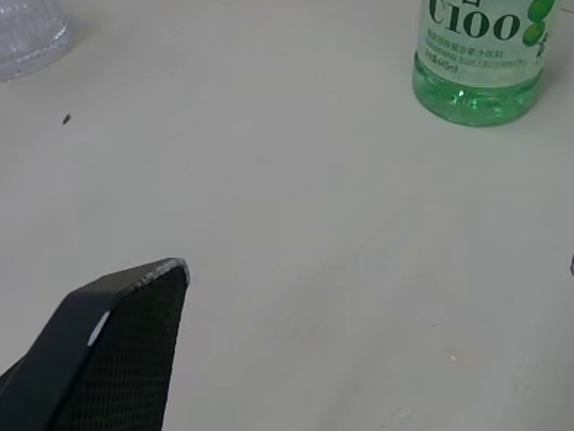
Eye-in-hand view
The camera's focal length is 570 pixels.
Of the spot at (x=309, y=278) and the spot at (x=120, y=369), the one in front from the camera's view is the spot at (x=120, y=369).
The camera sees the spot at (x=383, y=395) at a depth of eighteen centimetres.
The straight-line distance between the spot at (x=439, y=44) and the spot at (x=347, y=415) is sixteen centimetres.
Between the spot at (x=364, y=399) and the spot at (x=120, y=369), the distance is thirteen centimetres.
As far as I can tell, the spot at (x=364, y=399) is eighteen centimetres from the camera.
Depth comparison of the spot at (x=347, y=415) and the spot at (x=439, y=44): the farther is the spot at (x=439, y=44).
As the crow flies, the spot at (x=383, y=395) to the spot at (x=341, y=240) is seven centimetres.
Measured from the camera, the spot at (x=341, y=240) is twenty-three centimetres away.
